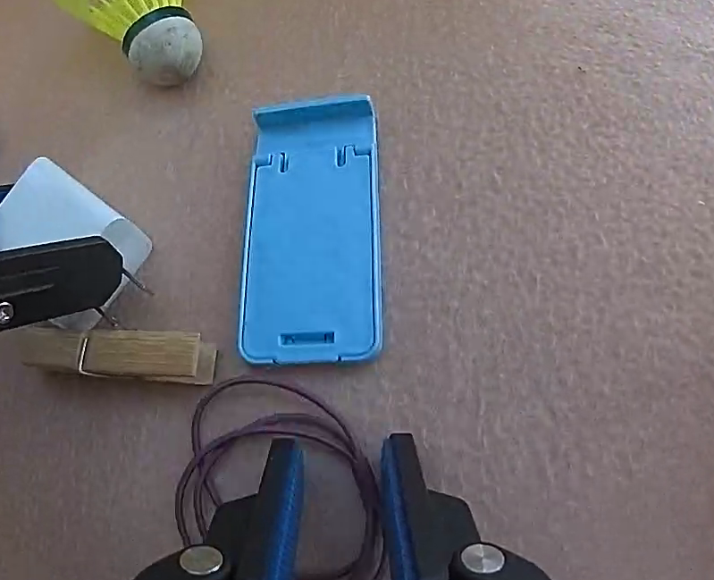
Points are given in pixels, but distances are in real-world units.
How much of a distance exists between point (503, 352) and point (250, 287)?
0.067 metres

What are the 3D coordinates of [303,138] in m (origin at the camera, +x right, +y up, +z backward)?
(-0.016, 0.045, -0.158)

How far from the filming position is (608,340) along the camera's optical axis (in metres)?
0.127

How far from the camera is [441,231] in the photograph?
14.4 cm

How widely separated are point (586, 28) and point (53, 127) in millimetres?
202

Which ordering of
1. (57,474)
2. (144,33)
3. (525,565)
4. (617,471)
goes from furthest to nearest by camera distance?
(144,33) > (57,474) > (617,471) > (525,565)

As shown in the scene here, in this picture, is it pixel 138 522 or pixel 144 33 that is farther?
pixel 144 33

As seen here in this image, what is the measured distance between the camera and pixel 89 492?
0.433 ft

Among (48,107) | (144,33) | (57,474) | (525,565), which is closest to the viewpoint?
(525,565)

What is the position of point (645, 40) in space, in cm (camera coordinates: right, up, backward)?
(10.1, 8.8, -15.9)

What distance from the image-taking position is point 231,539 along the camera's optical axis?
84 mm

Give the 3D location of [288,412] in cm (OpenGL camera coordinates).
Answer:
(-1.7, -3.0, -13.3)

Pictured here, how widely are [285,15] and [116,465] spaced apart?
16.3 centimetres

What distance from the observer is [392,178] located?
0.500ft

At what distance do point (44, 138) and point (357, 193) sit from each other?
0.435 ft

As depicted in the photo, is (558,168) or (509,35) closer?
(558,168)

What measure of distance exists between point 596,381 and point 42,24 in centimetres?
28.2

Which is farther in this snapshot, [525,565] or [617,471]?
[617,471]

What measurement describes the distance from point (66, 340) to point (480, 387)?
4.48 inches

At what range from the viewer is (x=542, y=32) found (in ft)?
0.543

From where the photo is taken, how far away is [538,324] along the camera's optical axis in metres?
0.131

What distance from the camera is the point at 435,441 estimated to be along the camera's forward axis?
0.410ft

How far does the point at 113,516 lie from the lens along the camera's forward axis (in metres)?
0.129
